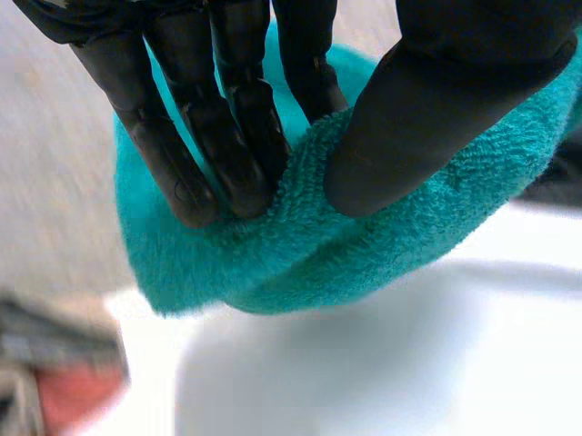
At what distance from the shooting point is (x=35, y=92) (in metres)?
0.58

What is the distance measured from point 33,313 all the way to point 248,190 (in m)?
0.30

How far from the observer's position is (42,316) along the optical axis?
31.0 cm

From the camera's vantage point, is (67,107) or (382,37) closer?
(67,107)

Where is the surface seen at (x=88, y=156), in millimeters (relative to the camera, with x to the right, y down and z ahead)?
(-356, -113, 622)

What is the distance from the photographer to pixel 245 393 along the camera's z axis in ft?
0.95

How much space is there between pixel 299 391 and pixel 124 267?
0.51m

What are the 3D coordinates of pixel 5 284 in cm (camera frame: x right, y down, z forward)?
(-48.9, 10.9, 60.4)

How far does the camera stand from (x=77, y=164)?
617 mm

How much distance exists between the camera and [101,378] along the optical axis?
1.036 ft

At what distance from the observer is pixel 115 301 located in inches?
23.31

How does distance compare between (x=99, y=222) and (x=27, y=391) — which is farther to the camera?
(x=99, y=222)

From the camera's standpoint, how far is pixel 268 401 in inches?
10.91

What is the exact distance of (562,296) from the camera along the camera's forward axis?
318 mm

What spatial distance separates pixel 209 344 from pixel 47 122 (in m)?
0.49

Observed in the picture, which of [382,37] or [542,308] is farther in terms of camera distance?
[382,37]

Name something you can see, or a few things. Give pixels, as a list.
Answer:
- towel [364,245]

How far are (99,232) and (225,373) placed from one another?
0.45 metres
